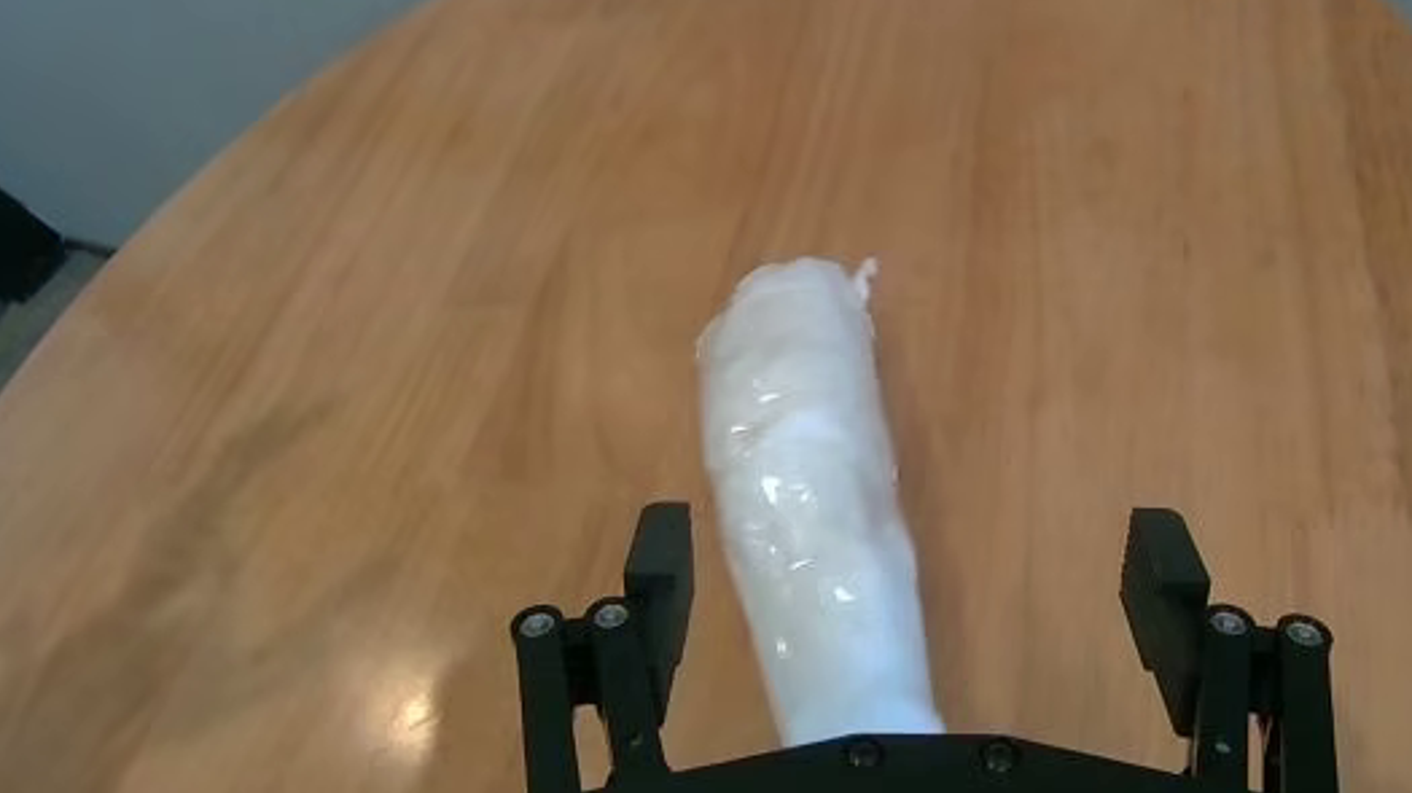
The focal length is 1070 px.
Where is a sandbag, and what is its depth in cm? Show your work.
Position in the image: (818, 506)
Edge pixels: (719, 517), (900, 490)
Size in pixels = sqrt((900 - 719)^2 + (517 - 490)^2) = 183 px
Physical size: about 4.4 cm
Depth = focal length * physical size / size in pixels = 1070 * 4.4 / 183 = 25.7 cm
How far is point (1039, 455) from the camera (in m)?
0.28
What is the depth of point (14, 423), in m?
0.46
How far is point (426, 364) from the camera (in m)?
0.39
